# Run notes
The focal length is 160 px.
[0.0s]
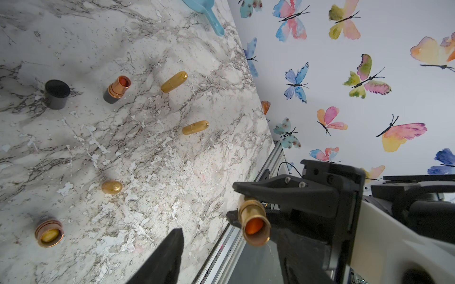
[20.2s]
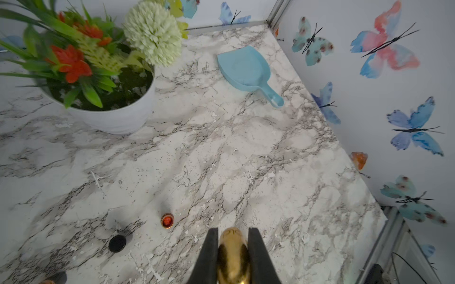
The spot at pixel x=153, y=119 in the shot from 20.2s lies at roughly 31 cm from the camera.
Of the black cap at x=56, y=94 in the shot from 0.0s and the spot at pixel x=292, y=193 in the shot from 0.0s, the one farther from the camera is the black cap at x=56, y=94 in the shot from 0.0s.
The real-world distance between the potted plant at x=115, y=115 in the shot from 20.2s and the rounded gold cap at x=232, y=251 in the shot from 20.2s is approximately 21 cm.
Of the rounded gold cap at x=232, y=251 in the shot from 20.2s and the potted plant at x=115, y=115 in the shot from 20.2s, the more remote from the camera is the potted plant.
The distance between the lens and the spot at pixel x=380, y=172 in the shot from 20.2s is 52 cm.
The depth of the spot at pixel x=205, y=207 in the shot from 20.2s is 30 cm.
